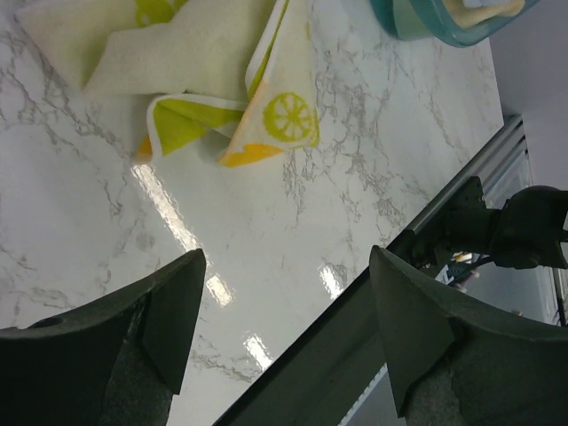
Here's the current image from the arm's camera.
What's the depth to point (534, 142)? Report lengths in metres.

Roughly 0.653m.

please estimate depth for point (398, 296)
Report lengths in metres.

Roughly 0.113m.

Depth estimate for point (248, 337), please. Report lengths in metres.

Roughly 0.313m.

